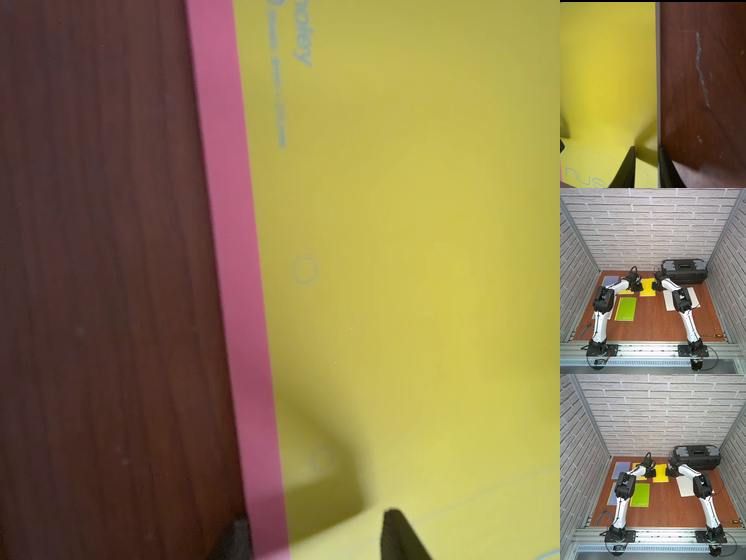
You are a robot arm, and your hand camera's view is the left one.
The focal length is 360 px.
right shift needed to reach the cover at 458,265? yes
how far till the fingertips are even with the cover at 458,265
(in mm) 41 millimeters
